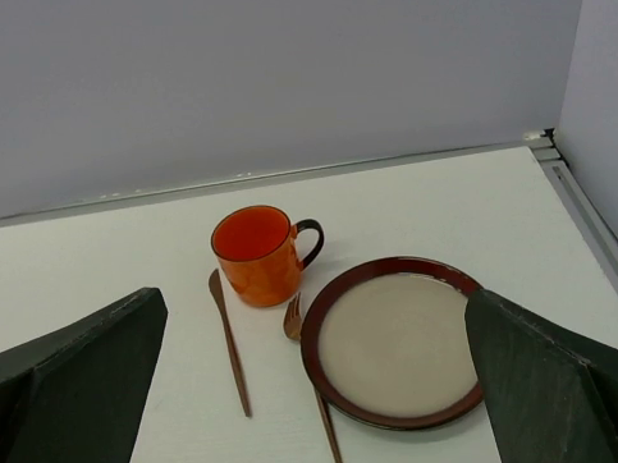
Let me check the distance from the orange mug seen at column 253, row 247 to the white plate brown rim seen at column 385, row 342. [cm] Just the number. 18.7
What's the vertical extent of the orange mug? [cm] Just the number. 8.6
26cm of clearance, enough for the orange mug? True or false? True.
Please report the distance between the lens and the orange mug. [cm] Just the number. 59.2
